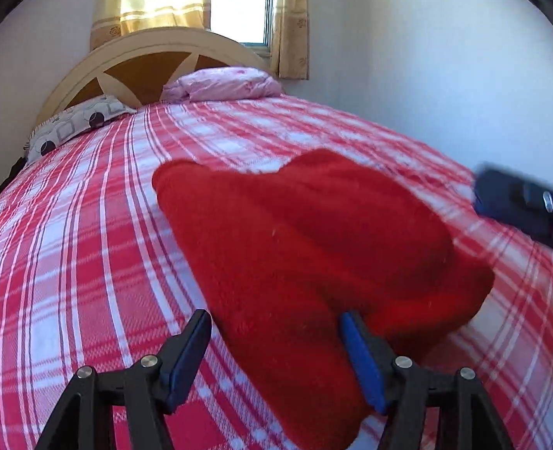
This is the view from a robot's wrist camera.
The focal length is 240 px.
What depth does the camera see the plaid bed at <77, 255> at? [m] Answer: 0.188 m
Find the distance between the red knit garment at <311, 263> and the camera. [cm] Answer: 12.1 cm
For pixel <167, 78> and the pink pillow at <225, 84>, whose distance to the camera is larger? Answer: Pixel <167, 78>
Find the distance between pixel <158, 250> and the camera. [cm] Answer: 20.5 cm
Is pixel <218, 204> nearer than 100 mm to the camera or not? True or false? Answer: False
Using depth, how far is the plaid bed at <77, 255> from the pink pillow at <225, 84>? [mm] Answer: 1106 mm
